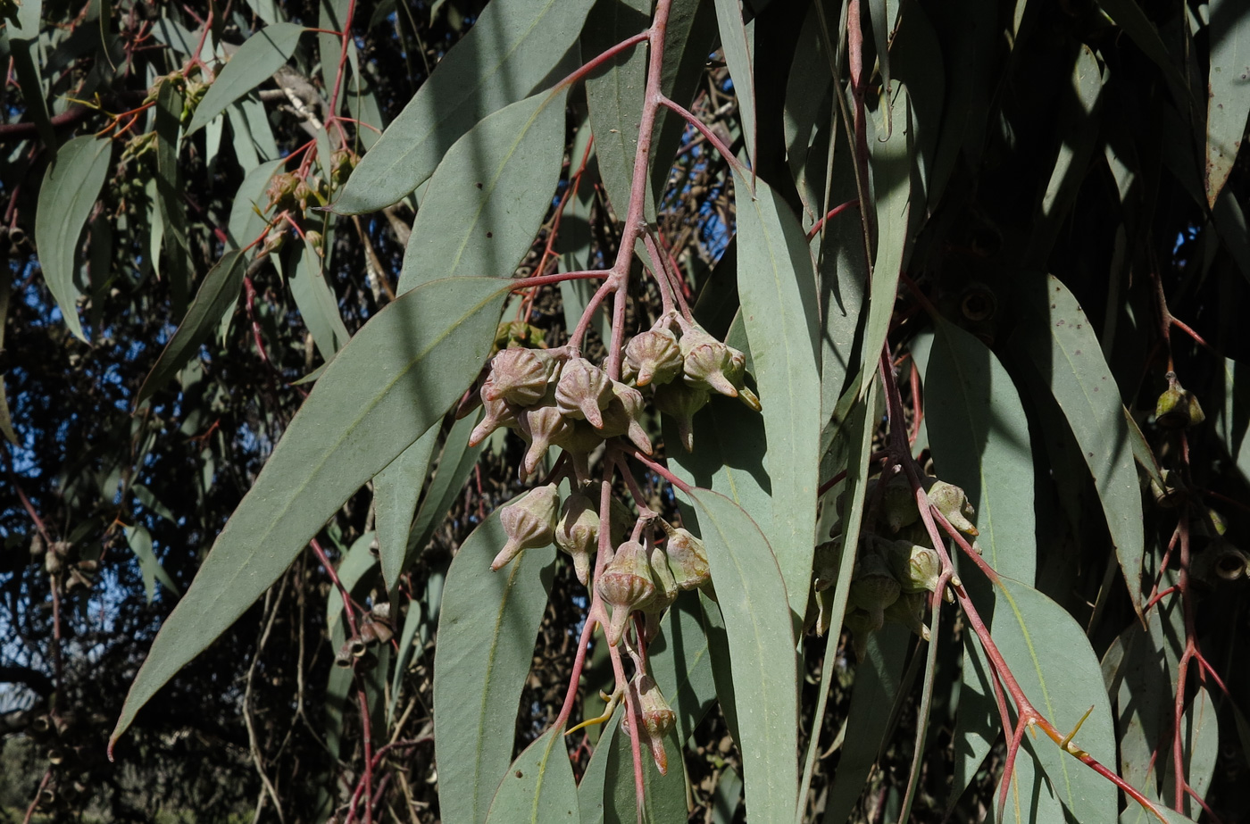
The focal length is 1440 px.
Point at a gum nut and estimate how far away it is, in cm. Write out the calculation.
Location: (528, 523)
Edge pixels: (493, 569), (554, 484)
Size in pixels = sqrt((554 - 493)^2 + (569 - 484)^2) = 105 px
True size ≈ 2.4 cm
Depth = focal length * true size / size in pixels = 1440 * 2.4 / 105 = 32.9 cm
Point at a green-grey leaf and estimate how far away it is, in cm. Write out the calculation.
Location: (331, 454)
Edge pixels: (110, 739), (485, 278)
Size in pixels = sqrt((485 - 110)^2 + (739 - 278)^2) = 594 px
True size ≈ 13.7 cm
Depth = focal length * true size / size in pixels = 1440 * 13.7 / 594 = 33.2 cm
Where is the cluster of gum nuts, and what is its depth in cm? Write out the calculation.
Location: (583, 429)
Edge pixels: (602, 369), (662, 770)
Size in pixels = sqrt((662 - 602)^2 + (770 - 369)^2) = 405 px
True size ≈ 9.3 cm
Depth = focal length * true size / size in pixels = 1440 * 9.3 / 405 = 33.1 cm
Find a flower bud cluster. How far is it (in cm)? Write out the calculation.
Location: (558, 405)
Edge pixels: (481, 387), (645, 430)
Size in pixels = sqrt((645 - 481)^2 + (430 - 387)^2) = 170 px
True size ≈ 3.8 cm
Depth = focal length * true size / size in pixels = 1440 * 3.8 / 170 = 32.2 cm
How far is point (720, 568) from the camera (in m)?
0.329
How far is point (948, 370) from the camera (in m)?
0.429
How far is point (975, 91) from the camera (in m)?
0.444
